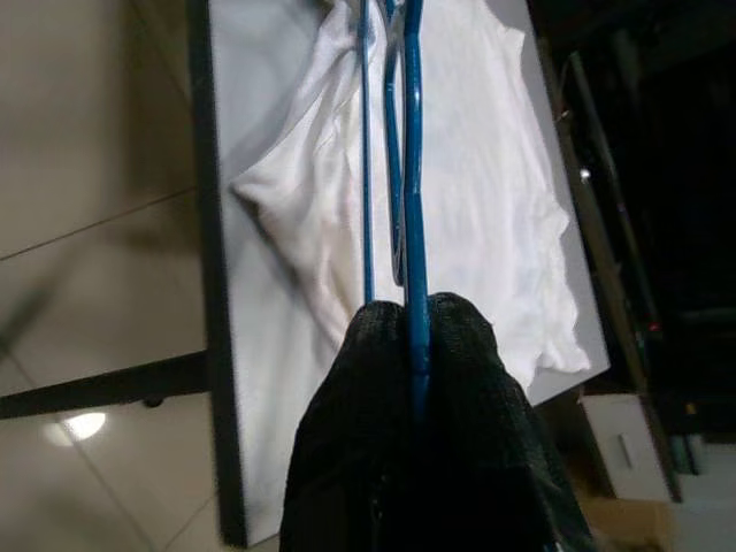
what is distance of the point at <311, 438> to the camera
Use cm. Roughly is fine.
7
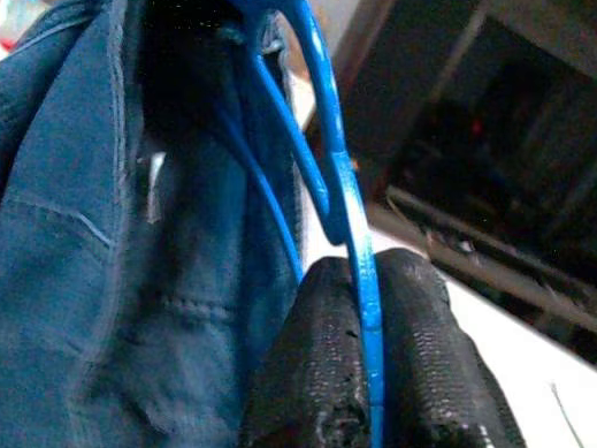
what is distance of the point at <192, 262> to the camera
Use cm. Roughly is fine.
19
